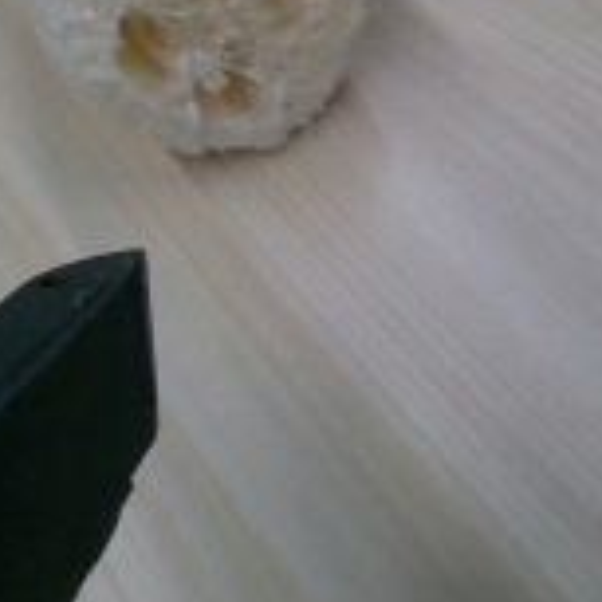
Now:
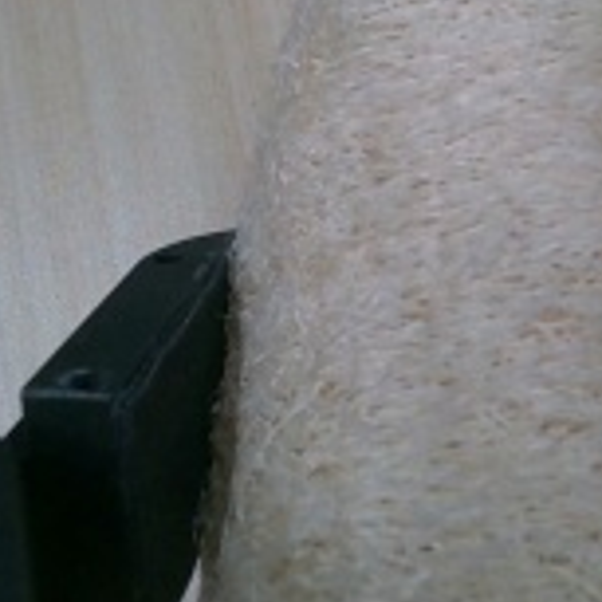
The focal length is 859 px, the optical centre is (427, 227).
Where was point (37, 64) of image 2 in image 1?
out of view
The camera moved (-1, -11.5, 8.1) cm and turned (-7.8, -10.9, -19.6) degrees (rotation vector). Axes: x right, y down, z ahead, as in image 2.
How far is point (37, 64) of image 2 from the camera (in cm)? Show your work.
Same point in image 1: out of view, so can't triangulate
Estimated depth ≈ 15.7 cm
